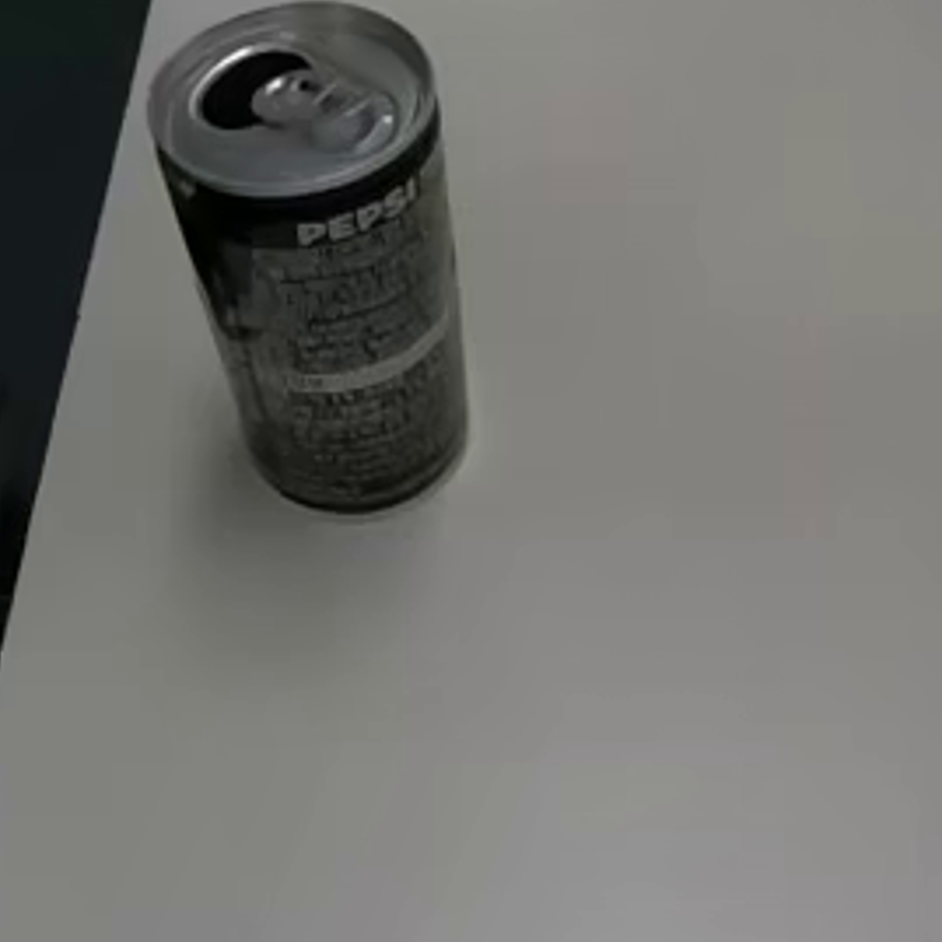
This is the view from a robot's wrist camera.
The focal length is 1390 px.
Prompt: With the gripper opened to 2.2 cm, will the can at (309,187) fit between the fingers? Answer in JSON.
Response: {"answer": false}

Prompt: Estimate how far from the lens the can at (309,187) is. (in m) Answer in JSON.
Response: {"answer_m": 0.231}

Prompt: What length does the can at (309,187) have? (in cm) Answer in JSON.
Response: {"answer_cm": 10.6}

